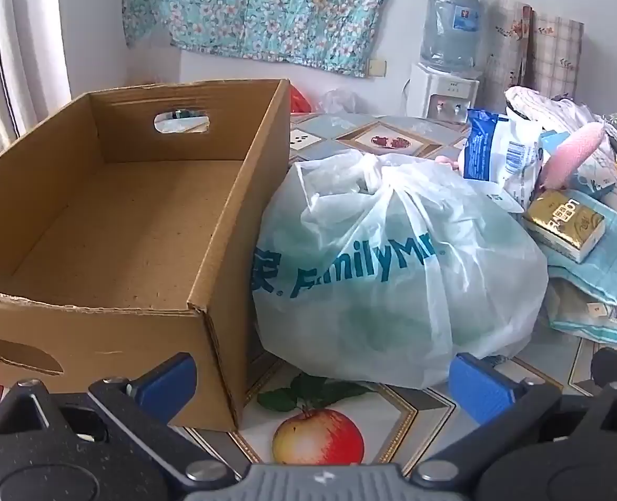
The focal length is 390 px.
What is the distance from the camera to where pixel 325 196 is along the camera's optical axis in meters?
0.253

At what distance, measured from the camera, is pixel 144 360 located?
0.180m

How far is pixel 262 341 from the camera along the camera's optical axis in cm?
24.4

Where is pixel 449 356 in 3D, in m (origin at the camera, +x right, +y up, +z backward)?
(0.089, -0.068, -0.234)

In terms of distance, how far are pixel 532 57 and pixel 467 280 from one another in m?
1.844

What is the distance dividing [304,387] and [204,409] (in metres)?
0.075

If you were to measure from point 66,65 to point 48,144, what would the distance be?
112.2cm

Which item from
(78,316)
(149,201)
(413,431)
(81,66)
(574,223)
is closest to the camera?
(78,316)

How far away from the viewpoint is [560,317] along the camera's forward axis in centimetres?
29.1

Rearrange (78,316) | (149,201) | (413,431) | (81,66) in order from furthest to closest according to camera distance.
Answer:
(81,66)
(149,201)
(413,431)
(78,316)

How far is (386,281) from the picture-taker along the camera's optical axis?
0.234m

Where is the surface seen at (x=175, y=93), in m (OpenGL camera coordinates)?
(-0.169, 0.199, -0.455)

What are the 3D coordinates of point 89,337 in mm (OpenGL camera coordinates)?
(-109, -42, -171)

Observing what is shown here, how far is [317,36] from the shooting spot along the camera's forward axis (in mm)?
1606

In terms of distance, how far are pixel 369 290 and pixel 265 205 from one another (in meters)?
0.105

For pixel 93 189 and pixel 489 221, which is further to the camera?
pixel 93 189

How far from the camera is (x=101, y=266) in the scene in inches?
13.48

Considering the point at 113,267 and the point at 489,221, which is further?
the point at 113,267

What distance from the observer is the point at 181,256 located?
358 millimetres

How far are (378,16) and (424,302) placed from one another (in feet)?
5.654

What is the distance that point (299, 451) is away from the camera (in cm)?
22.3

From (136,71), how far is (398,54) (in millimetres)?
1253

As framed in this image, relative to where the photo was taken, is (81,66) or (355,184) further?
(81,66)
